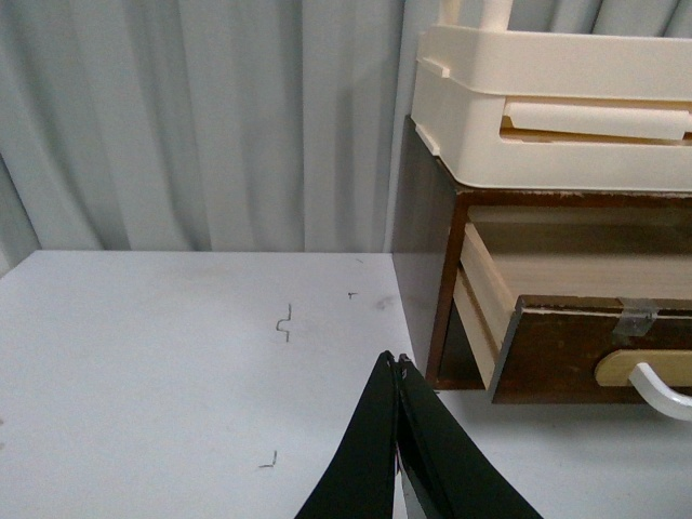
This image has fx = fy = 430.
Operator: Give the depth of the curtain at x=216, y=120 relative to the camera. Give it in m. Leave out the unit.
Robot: 0.553
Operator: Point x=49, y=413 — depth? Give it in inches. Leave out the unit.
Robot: 16.1
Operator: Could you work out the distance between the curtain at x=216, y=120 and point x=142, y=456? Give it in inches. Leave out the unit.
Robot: 15.6
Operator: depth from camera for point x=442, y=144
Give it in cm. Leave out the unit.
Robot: 37.4
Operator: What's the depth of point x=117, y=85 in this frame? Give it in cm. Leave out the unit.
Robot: 52.3
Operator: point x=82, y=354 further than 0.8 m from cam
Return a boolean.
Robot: False
